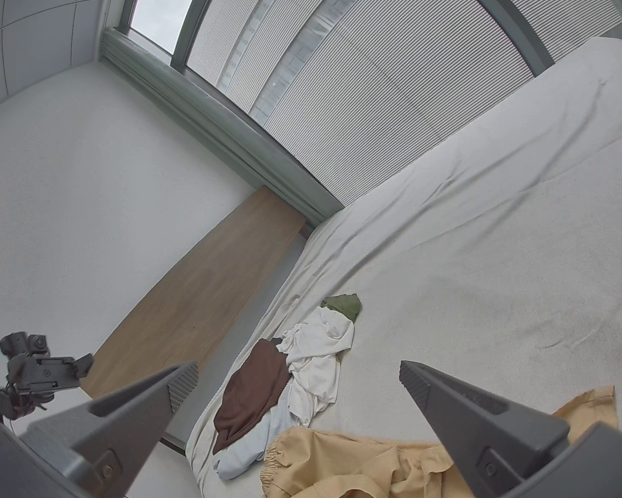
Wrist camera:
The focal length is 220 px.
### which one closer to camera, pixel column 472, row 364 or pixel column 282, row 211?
pixel column 472, row 364

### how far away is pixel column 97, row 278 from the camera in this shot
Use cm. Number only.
70.8

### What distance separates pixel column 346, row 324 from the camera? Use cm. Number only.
48.2

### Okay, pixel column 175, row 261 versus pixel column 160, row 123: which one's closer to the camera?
pixel column 175, row 261

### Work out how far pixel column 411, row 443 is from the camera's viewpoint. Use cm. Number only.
20.5

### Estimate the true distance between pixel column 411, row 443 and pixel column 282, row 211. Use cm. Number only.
136.6

